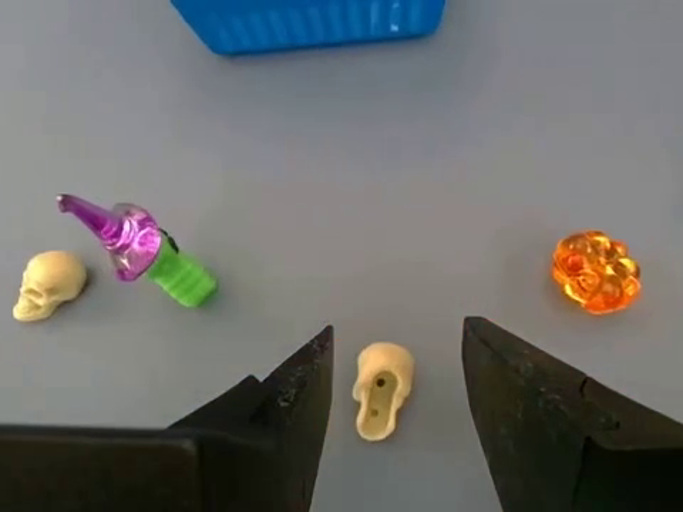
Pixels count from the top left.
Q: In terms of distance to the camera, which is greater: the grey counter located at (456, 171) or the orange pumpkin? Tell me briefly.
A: The grey counter is further away.
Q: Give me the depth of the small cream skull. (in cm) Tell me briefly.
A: 12.4 centimeters, roughly.
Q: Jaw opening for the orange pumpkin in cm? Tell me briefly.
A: My estimate is 2.0 centimeters.
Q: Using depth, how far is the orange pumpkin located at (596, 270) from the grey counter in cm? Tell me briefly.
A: Estimated: 5.2 centimeters.
